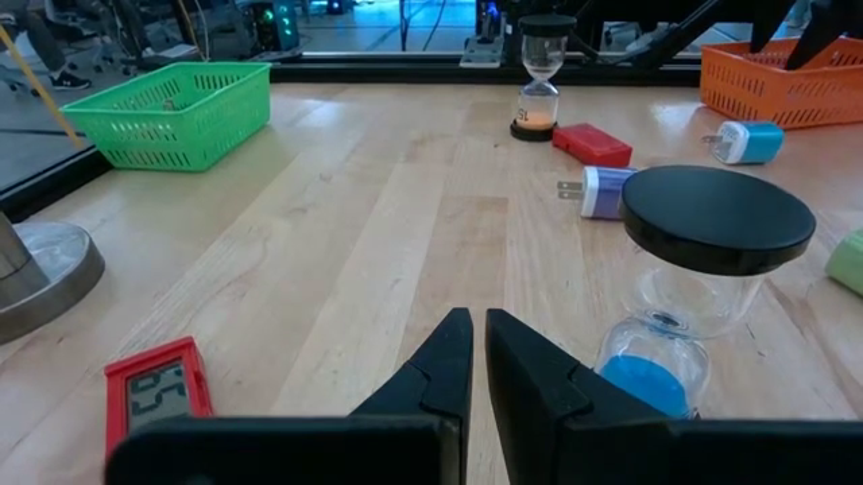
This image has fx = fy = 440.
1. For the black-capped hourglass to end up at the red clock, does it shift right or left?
left
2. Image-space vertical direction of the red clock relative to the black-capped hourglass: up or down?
down
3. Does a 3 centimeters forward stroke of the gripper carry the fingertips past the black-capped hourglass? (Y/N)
Y
